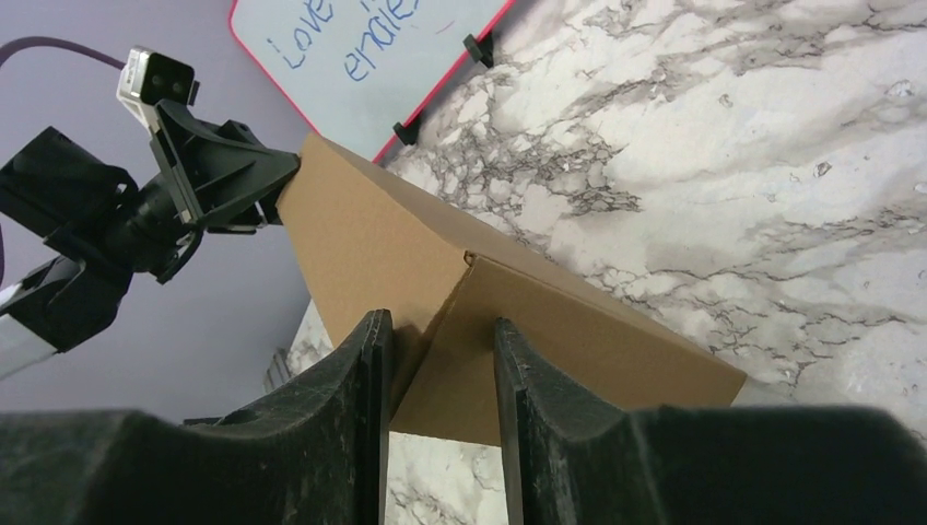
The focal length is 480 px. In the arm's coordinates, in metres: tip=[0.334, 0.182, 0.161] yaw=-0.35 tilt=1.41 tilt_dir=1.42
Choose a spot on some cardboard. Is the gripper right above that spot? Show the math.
Cardboard: pixel (397, 254)
Where the gripper would land: (449, 325)
Offset right in the picture ≈ -0.011 m
Offset up in the picture ≈ 0.026 m
Picture right, in the arm's axes = (cos(yaw), sin(yaw)) = (cos(-0.35), sin(-0.35)) = (0.939, -0.343)
Picture up, in the arm's axes = (-sin(yaw), cos(yaw)) = (0.343, 0.939)
Move = offset right · picture right + offset up · picture up = -0.011 · (0.939, -0.343) + 0.026 · (0.343, 0.939) = (-0.001, 0.028) m
Goal = tip + move = (0.334, 0.182) + (-0.001, 0.028) = (0.333, 0.210) m
Length of the move = √((-0.001)² + 0.028²) = 0.028 m
Lined up (within 0.02 m)? 0.028 ≥ 0.02, so no
